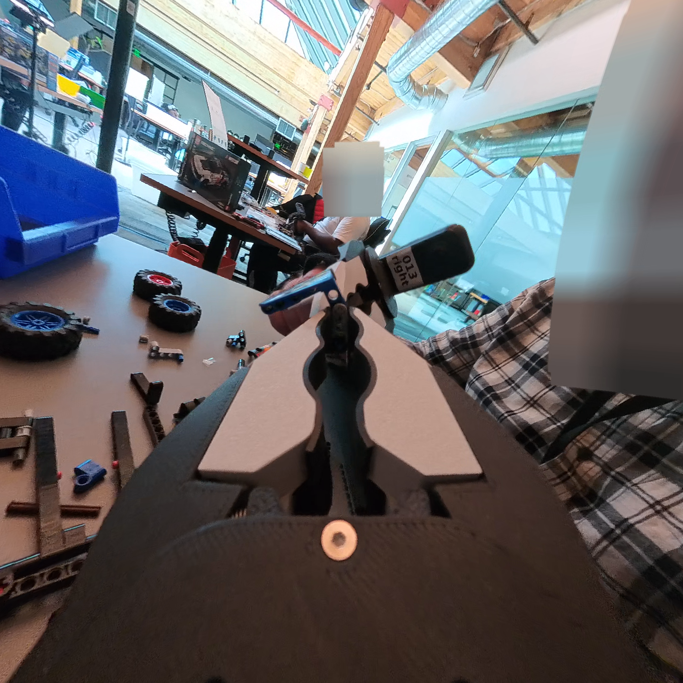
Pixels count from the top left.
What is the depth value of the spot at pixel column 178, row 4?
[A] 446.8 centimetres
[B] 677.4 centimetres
A

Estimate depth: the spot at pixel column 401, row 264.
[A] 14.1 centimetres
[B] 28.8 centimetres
B

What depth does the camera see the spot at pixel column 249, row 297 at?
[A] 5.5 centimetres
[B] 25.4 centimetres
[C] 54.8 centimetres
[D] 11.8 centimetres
C

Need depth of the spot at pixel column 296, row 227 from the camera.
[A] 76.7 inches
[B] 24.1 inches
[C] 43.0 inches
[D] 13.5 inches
A

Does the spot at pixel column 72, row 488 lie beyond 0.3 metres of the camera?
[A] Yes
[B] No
B

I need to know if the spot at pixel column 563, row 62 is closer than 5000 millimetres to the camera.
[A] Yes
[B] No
A

